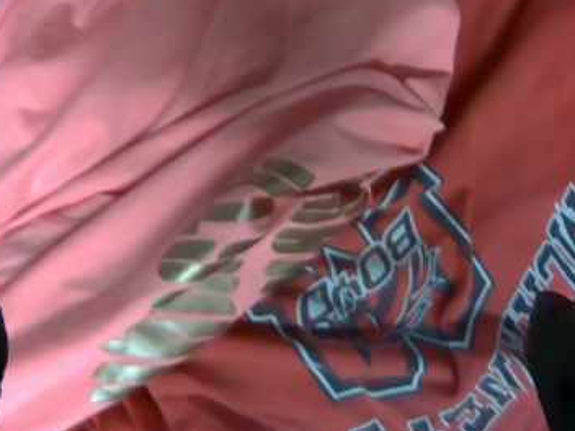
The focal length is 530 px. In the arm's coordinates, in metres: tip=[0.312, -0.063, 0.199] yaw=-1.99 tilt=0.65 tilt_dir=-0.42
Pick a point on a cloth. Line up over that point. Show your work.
Cloth: pixel (152, 64)
Where the gripper would land: (261, 289)
Gap right in the image ≈ -0.061 m
Gap up in the image ≈ 0.120 m
Image right, in the arm's axes = (cos(yaw), sin(yaw)) = (cos(-1.99), sin(-1.99)) = (-0.407, -0.913)
Image up, in the arm's axes = (-sin(yaw), cos(yaw)) = (0.913, -0.407)
Move = gap right × image right + gap up × image up = -0.061 × (-0.407, -0.913) + 0.120 × (0.913, -0.407) = (0.134, 0.007) m
Goal = tip + move = (0.312, -0.063) + (0.134, 0.007) = (0.446, -0.056) m
Length of the move = √(0.134² + 0.007²) = 0.134 m
Lined up before moving (within 0.02 m)? 0.134 ≥ 0.02, so no
